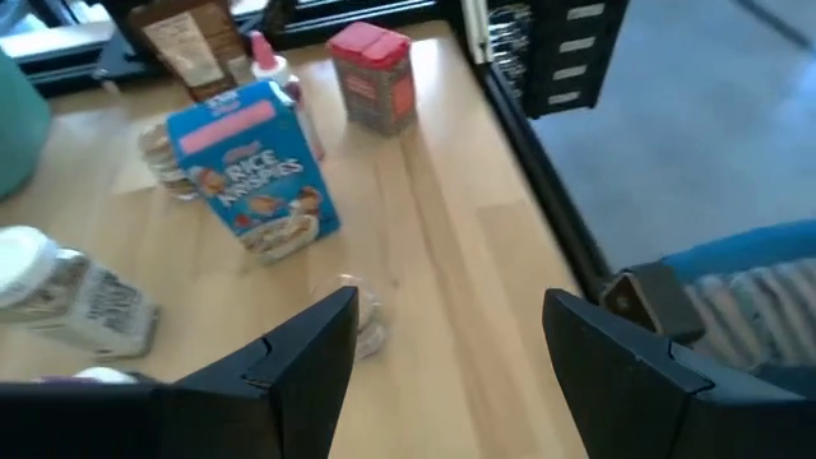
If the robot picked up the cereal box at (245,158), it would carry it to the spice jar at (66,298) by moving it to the left in the frame.
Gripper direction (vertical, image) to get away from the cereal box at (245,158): down.
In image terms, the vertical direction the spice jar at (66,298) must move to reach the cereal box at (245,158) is up.
